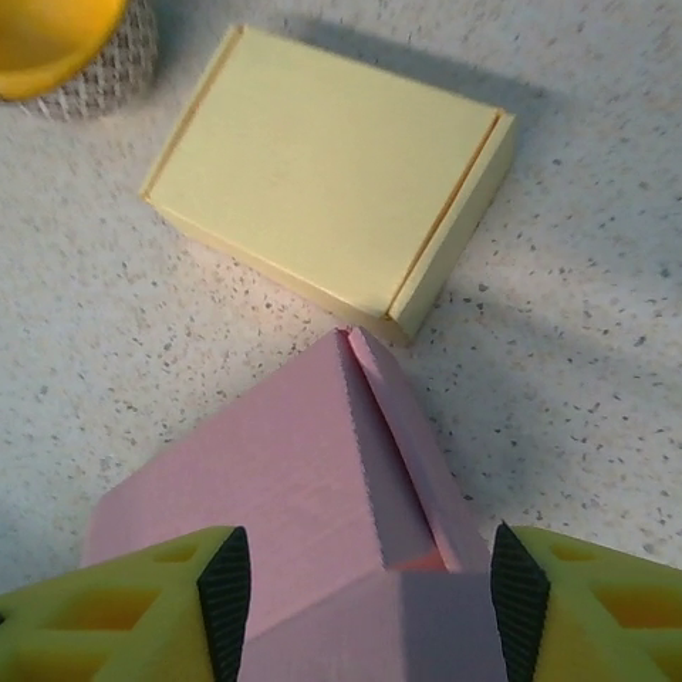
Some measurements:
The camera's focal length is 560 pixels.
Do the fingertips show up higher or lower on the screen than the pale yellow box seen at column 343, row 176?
lower

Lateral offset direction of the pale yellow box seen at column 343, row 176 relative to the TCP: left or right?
left

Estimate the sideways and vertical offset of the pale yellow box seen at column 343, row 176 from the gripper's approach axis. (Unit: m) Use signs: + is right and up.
(-0.01, 0.03)

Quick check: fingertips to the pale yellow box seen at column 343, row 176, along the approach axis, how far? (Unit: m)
0.19

